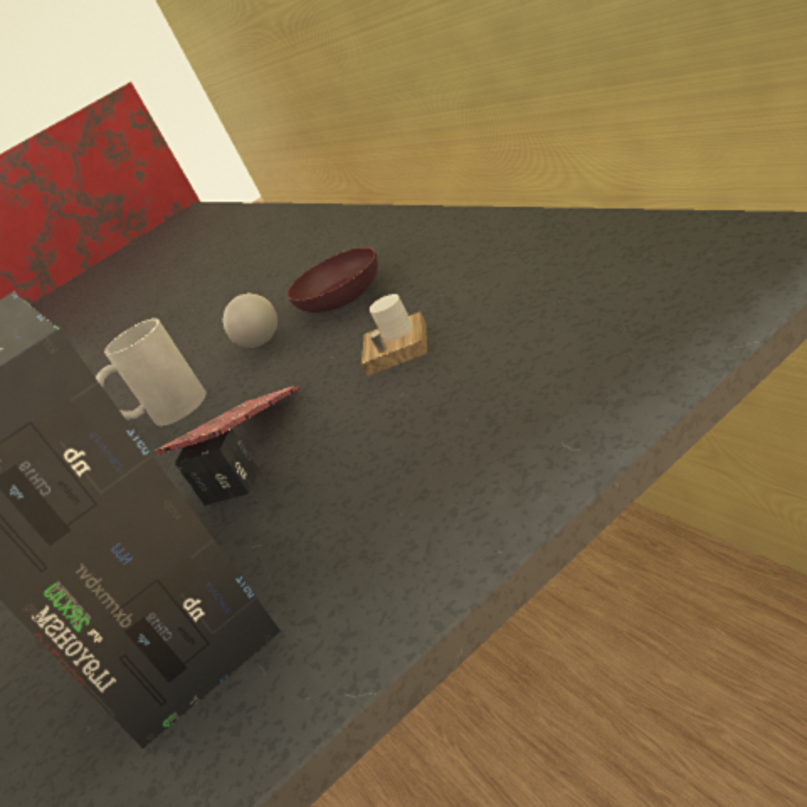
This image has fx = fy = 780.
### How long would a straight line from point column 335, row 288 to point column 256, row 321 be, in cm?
10.3 centimetres

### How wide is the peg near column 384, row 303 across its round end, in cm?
3.2 centimetres

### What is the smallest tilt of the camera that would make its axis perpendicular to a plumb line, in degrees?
29°

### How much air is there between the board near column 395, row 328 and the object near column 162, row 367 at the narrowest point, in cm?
22.0 centimetres

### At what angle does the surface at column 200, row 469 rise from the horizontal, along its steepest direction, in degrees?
90°

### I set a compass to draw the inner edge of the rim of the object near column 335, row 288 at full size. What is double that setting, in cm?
12.0 centimetres

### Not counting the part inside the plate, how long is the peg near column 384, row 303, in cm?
3.4 centimetres

